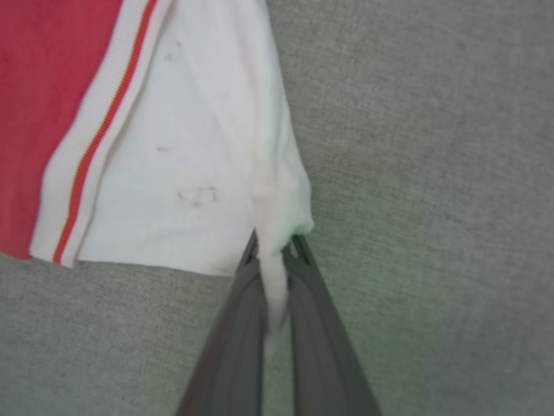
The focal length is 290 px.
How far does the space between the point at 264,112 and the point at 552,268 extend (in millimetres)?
138

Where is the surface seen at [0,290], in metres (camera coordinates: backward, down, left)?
(-0.110, 0.034, 0.115)

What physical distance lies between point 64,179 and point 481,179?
0.165 meters

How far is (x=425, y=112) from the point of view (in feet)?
0.370

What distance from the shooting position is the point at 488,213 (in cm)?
11.5

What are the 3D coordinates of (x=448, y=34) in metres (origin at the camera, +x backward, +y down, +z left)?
(-0.114, -0.072, -0.071)

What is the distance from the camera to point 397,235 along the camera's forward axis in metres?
0.113

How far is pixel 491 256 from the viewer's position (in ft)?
0.378

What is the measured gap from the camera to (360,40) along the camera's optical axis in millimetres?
111

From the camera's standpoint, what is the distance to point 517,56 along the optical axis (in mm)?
117

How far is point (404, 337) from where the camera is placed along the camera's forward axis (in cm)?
11.4

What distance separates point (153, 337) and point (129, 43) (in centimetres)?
11.4

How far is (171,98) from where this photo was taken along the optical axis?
0.342 feet

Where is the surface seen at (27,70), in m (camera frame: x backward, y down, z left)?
(-0.101, -0.052, 0.095)

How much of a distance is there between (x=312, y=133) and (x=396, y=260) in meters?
0.061

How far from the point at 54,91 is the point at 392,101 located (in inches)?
5.13

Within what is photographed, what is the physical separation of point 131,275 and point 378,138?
11.2 cm

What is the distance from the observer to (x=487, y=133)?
11.5 centimetres
